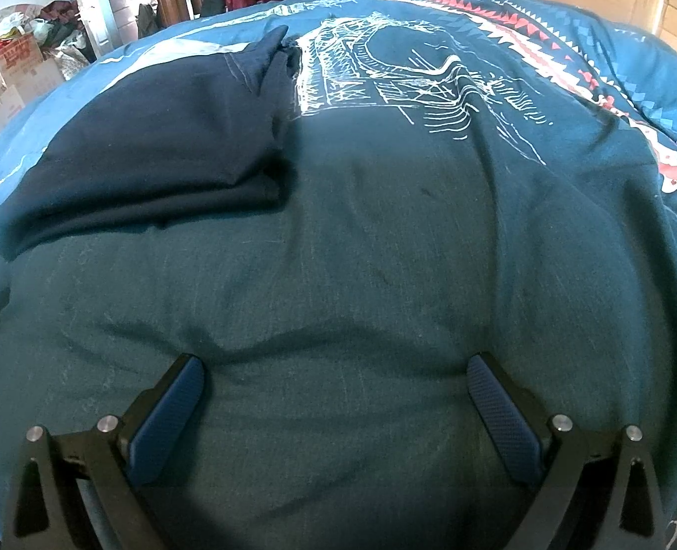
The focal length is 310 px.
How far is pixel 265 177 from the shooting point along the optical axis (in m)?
0.133

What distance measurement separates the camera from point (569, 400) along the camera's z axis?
0.235 feet

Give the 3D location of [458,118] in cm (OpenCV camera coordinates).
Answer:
(7.1, -9.2, 15.3)

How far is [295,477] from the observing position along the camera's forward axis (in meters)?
0.072

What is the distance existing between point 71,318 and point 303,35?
39.5 centimetres

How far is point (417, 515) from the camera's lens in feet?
0.218

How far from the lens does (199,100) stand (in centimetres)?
16.6

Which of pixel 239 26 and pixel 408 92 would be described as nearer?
pixel 408 92

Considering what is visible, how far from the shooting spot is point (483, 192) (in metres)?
0.124

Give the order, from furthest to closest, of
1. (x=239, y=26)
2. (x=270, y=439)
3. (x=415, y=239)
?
(x=239, y=26), (x=415, y=239), (x=270, y=439)

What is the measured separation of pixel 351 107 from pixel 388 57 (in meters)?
0.106

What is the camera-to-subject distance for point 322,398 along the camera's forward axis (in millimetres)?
87

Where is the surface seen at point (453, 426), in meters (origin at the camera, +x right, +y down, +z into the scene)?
(0.036, 0.047, 0.081)

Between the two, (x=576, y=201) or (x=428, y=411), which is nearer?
(x=428, y=411)

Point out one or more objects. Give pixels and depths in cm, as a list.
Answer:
- garment [153,158]: 13.3 cm

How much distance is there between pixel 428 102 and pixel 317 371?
0.174 meters

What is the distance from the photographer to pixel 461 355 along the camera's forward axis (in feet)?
0.307

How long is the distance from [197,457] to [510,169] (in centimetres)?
17.9
